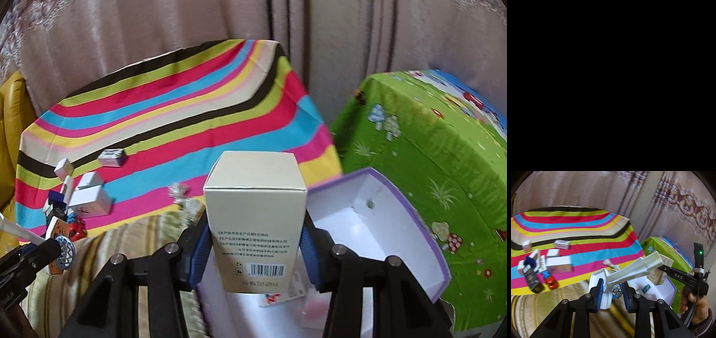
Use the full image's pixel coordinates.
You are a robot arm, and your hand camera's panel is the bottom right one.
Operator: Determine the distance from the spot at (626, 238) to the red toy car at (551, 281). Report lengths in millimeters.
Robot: That's roughly 488 mm.
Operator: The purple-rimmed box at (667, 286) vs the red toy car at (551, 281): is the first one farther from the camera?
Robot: Yes
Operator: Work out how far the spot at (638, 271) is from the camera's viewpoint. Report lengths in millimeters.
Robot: That's 71 mm.
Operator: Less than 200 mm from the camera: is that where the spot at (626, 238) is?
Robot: No
